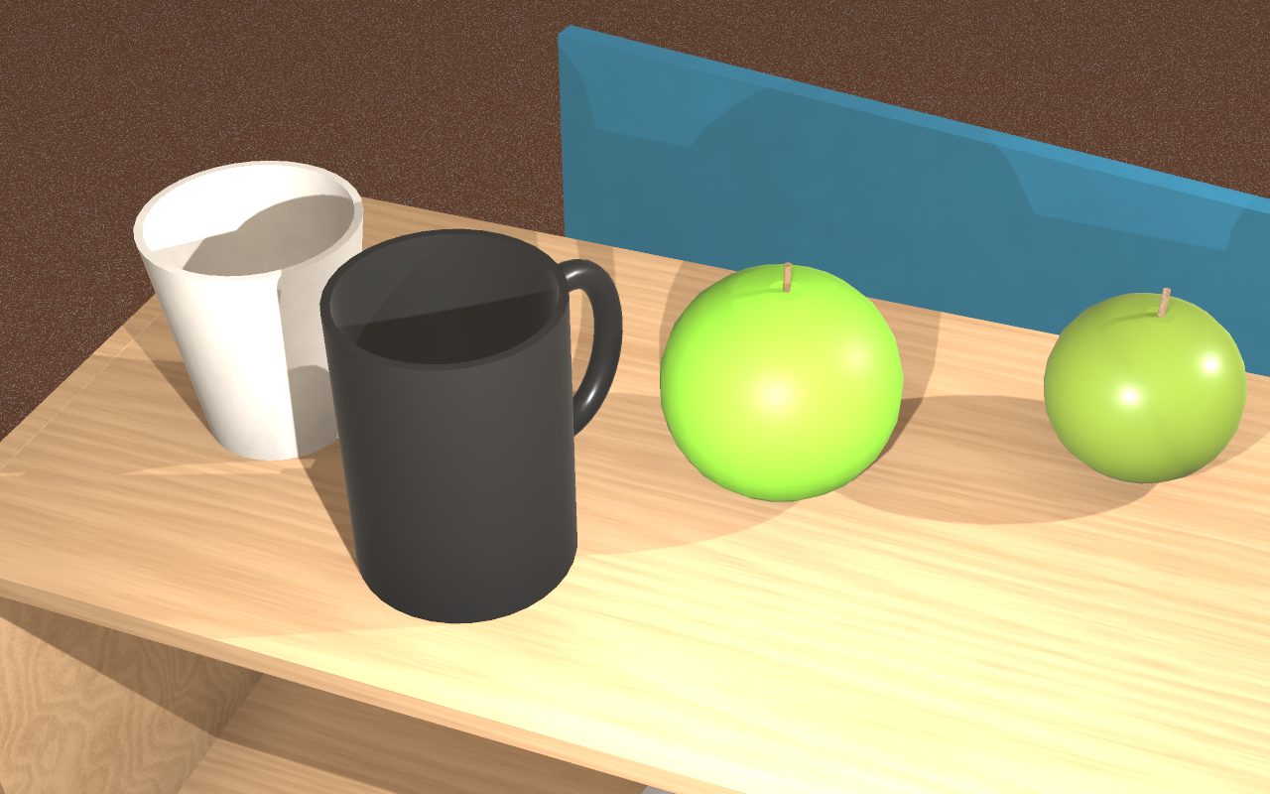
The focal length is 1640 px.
[request] Would you say the cup near (256,318) sits under 100 cm away from the camera? (yes/no)
[reply] yes
[request] Measure how much further back the spot at (340,161) is relative to the spot at (786,257).
[reply] about 194.5 cm
[request] Estimate, in the real 3D scene, the distance from the cup near (256,318) to the spot at (439,408).
[reply] about 10.1 cm
[request] Quick one: depth of the mug near (467,431)?
[reply] about 47.8 cm
[request] In terms of distance to the camera, which is greater: the spot at (316,375) or the spot at (439,408)?
[reply] the spot at (316,375)
[request] What's the depth to the spot at (128,613)?
[reply] about 53.0 cm
